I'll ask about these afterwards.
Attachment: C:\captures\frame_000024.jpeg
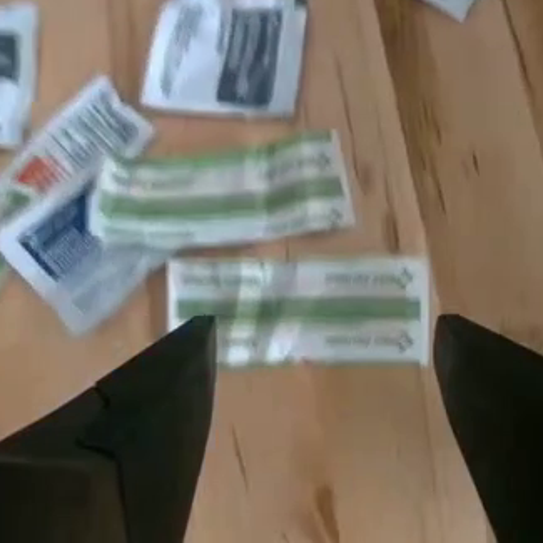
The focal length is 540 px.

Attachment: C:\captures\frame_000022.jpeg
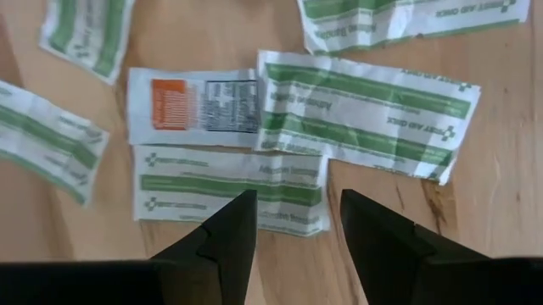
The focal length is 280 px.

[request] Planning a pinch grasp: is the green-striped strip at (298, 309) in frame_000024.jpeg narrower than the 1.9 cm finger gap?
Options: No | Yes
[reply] No
